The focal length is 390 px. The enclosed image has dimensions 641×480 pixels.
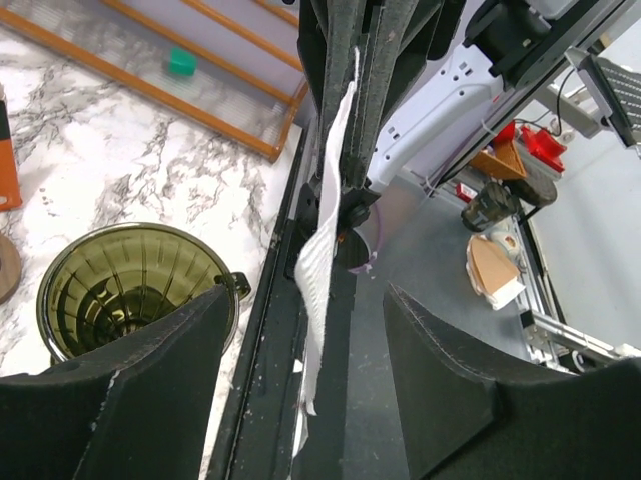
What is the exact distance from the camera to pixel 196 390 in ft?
0.367

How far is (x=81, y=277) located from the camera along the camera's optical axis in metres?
0.227

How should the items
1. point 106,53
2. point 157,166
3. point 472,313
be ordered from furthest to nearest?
point 472,313
point 106,53
point 157,166

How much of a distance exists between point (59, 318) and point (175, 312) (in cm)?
13.5

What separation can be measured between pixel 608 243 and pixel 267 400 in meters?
2.612

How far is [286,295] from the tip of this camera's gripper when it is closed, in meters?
0.390

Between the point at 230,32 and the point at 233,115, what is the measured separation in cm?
15.7

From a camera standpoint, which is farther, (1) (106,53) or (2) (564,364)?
(2) (564,364)

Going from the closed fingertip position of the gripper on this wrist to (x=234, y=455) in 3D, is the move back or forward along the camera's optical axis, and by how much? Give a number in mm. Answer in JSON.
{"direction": "forward", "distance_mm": 245}

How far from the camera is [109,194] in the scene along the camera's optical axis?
0.486 m

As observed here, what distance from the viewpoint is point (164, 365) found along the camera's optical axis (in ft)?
0.295

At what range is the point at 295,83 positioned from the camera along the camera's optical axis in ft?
2.478

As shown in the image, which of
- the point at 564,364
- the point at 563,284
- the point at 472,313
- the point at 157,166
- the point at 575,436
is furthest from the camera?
the point at 563,284

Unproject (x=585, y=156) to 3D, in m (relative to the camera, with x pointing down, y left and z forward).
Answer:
(-0.623, -1.842, 2.734)

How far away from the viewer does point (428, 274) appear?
2.327ft

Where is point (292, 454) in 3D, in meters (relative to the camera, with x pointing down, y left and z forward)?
(0.227, 0.033, 0.421)

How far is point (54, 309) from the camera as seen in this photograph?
204mm

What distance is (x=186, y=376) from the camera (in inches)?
4.10

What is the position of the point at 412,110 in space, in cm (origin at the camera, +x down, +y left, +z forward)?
(-16.2, -10.7, 47.3)

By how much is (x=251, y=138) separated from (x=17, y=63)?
0.327 meters

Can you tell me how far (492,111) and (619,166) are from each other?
236.5 centimetres

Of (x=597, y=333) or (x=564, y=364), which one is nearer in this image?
(x=564, y=364)

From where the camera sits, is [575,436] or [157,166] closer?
[575,436]

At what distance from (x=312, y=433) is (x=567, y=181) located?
3.021 metres

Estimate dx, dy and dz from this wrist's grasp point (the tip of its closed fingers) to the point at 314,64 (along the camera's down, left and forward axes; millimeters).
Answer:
(-89, -3, 2)

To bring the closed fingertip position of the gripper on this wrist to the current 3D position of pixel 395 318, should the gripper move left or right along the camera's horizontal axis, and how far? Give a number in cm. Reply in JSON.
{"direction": "right", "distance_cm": 3.0}

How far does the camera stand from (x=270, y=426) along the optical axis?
427 mm
